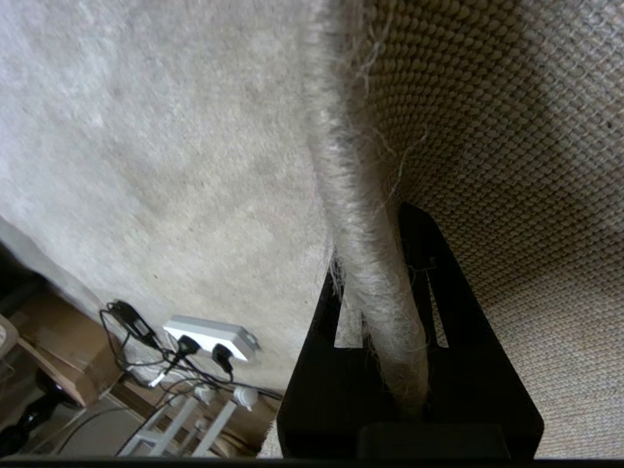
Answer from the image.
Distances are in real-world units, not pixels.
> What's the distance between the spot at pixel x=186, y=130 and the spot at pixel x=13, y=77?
0.228m
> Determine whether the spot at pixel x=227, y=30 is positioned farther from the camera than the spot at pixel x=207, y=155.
no
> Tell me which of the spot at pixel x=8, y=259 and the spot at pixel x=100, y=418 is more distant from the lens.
the spot at pixel x=100, y=418
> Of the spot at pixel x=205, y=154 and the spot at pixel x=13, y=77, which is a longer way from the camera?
the spot at pixel x=13, y=77
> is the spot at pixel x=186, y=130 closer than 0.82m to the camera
yes
